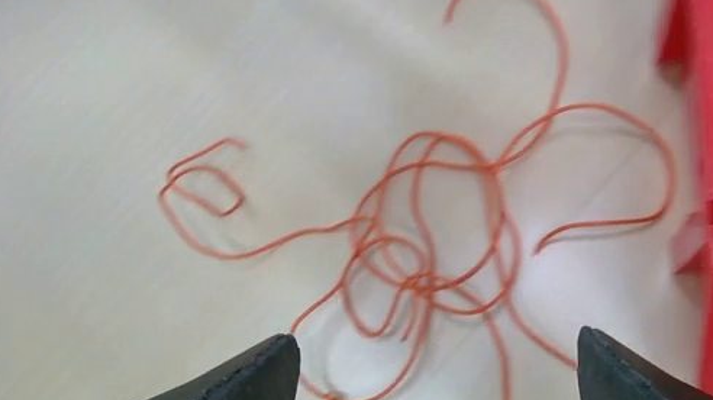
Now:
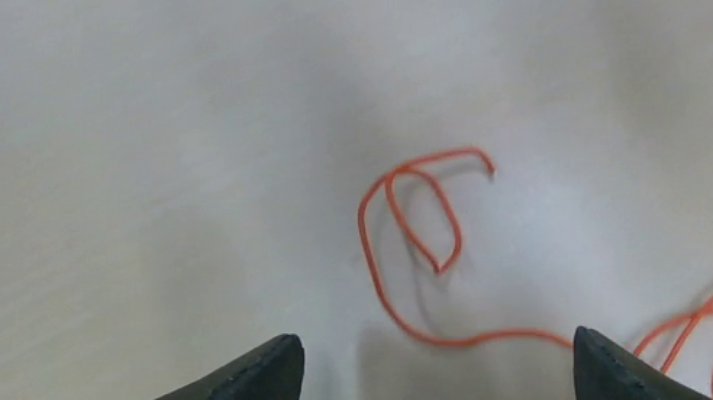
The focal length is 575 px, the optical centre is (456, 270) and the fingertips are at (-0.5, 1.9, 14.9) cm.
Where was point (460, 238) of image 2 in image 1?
[240, 190]
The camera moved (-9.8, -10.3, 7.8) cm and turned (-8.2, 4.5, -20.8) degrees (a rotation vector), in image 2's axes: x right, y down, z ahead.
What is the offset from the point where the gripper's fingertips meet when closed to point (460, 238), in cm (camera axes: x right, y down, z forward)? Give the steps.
Same point in image 1: (240, 190)
Lens distortion: small
Without the rotation = (240, 190) rotated by (8.2, -4.5, 20.8) degrees = (239, 15)
Parallax in y = 15 - 238 = -223 px
Pixels from centre = 15 - 270 = -255 px
Depth = (focal length * move down - pixels from centre * move ahead) / parallax = (575 * (-10.3) - (-255) * 7.8) / (-223) = (-5922.5 - (-1989)) / (-223) = -3933.5 / (-223) = 17.6 cm
Right of the camera = (x - centre x) * depth / focal length = (460 - 456) * 17.6 / 575 = 0.1 cm
Down from the camera = (y - centre y) * depth / focal length = (238 - 270) * 17.6 / 575 = -1.0 cm
From the fingertips = (right, down, depth) - fingertips = (0.1, -1.0, 17.6) - (-0.5, 1.9, 14.9) = (0.6, -2.9, 2.7) cm
Between the fingers? no
